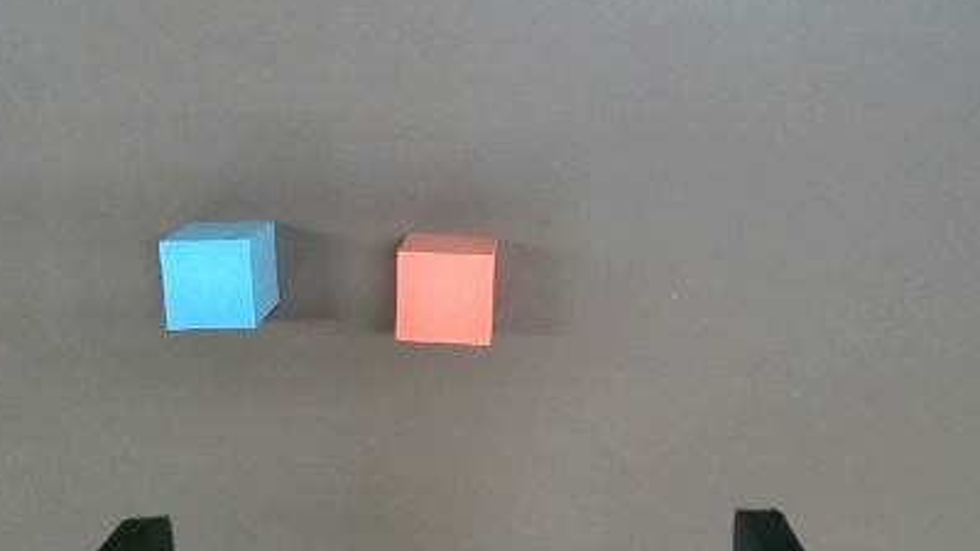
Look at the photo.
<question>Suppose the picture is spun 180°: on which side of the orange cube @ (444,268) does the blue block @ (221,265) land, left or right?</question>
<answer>Right</answer>
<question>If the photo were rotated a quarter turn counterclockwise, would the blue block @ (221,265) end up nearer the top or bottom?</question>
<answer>Bottom</answer>
